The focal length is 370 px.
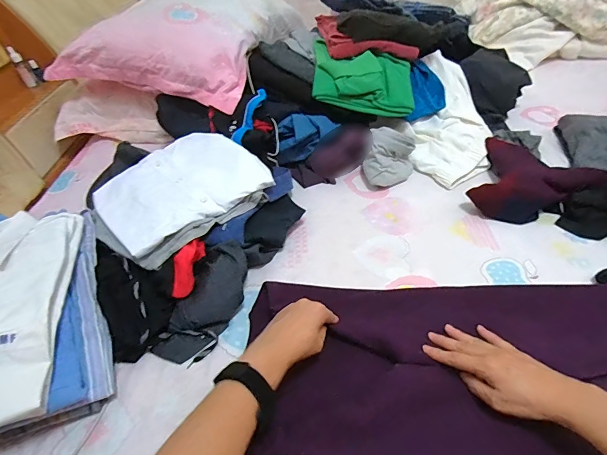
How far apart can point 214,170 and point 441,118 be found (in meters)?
0.533

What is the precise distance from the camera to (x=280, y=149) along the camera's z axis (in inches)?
30.81

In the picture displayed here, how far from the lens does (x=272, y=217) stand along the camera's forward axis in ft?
2.190

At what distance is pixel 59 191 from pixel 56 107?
232 mm

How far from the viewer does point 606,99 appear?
1028 mm

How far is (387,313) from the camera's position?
1.778ft

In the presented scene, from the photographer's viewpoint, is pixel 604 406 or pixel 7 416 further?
pixel 7 416

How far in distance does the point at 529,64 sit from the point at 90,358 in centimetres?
134.7

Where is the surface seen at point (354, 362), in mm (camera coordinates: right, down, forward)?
(68, 182, 496)

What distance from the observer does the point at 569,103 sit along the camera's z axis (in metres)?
1.103

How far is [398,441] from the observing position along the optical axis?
1.412 feet

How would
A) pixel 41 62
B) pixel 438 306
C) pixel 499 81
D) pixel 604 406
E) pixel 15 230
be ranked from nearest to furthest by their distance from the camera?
1. pixel 604 406
2. pixel 438 306
3. pixel 15 230
4. pixel 499 81
5. pixel 41 62

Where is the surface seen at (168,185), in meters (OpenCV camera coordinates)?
(-0.240, -0.075, 0.662)

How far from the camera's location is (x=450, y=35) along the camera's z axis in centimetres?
97.4

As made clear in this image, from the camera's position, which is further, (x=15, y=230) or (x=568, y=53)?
(x=568, y=53)

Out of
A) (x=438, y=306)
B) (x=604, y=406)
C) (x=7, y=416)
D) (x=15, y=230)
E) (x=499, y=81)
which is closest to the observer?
(x=604, y=406)

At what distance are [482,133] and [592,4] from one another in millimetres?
654

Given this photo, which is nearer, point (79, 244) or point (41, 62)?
point (79, 244)

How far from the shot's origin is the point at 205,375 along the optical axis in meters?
0.518

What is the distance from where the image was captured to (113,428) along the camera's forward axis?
474 mm

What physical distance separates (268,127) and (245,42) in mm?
228

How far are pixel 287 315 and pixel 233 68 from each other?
1.979ft

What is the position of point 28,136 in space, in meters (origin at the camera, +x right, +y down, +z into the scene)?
(-0.660, -0.219, 0.903)
